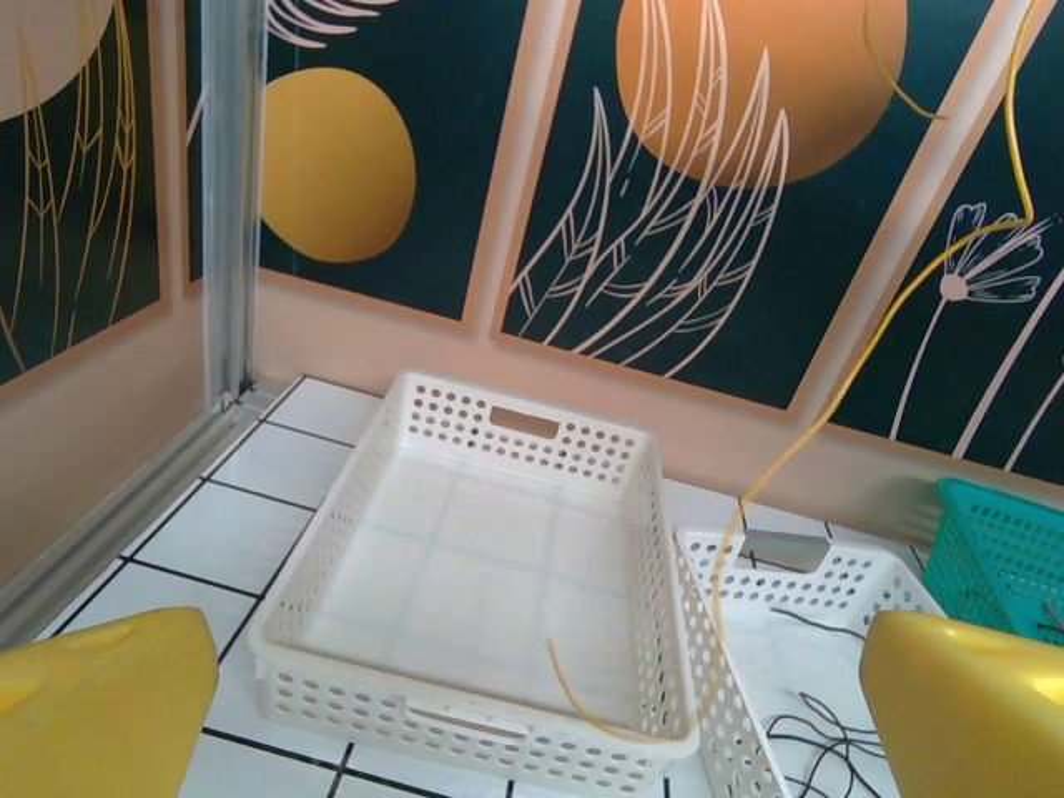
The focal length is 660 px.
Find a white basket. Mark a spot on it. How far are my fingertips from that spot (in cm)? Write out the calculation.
Where the fingertips would meet: pixel (538, 642), depth ≈ 9.4 cm
White basket: pixel (489, 524), depth ≈ 58.8 cm
Ahead = object depth - fingertip depth = 58.8 - 9.4 = 49.4 cm
Right of the fingertips ≈ -3.6 cm
Down from the fingertips ≈ 7.4 cm
Distance = √(ahead² + right² + down²) = √(49.4² + (-3.6)² + 7.4²) = 50.1 cm
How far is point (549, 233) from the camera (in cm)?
62.4
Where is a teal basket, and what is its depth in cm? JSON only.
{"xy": [999, 531], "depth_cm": 65.1}
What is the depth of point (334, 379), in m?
0.729
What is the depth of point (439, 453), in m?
0.655
